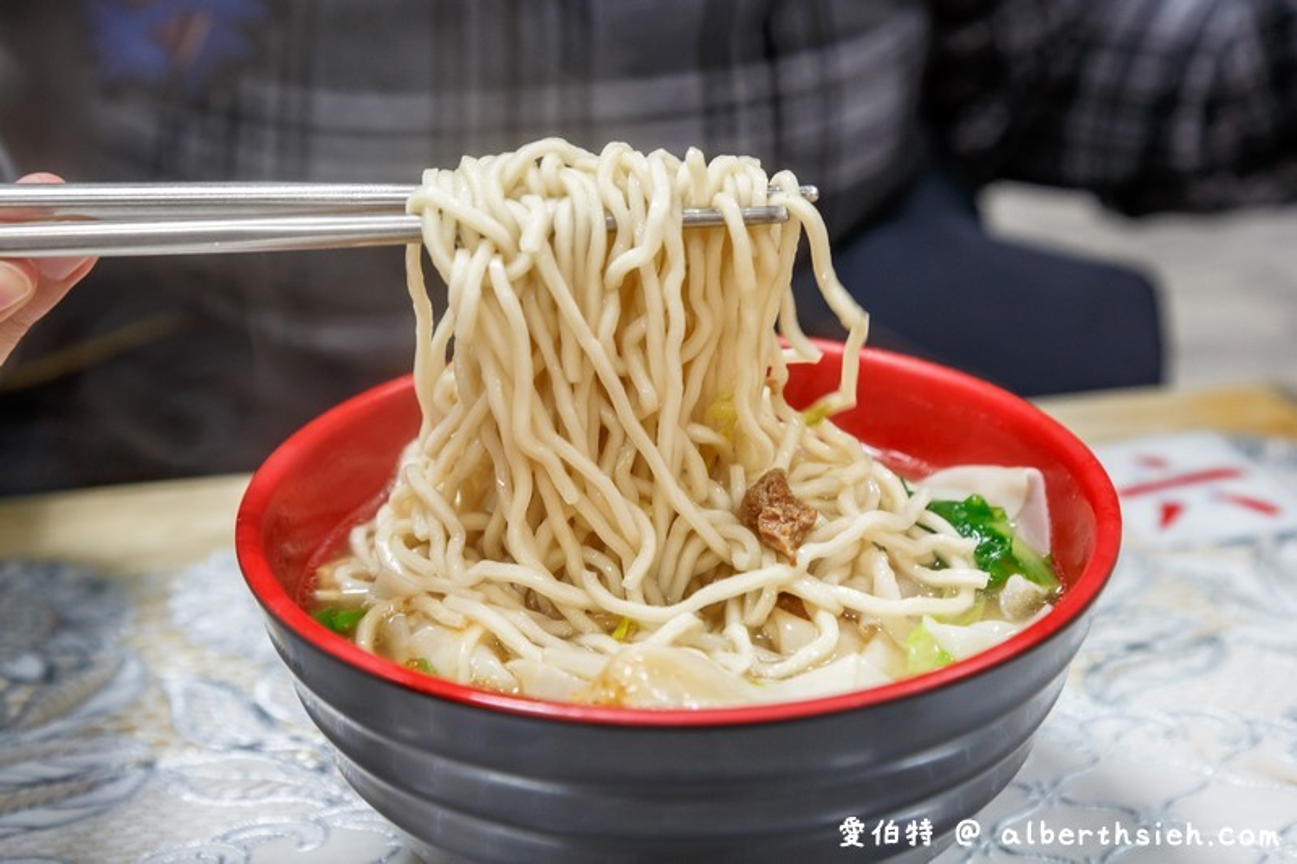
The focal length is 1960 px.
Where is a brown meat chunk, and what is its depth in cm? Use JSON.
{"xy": [777, 514], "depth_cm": 41.4}
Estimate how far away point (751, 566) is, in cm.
41.5
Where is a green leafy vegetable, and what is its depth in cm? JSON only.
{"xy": [996, 542], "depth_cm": 42.8}
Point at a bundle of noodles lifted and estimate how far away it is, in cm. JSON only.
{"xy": [659, 457], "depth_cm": 41.5}
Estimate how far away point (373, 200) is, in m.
0.40
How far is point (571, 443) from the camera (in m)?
0.41
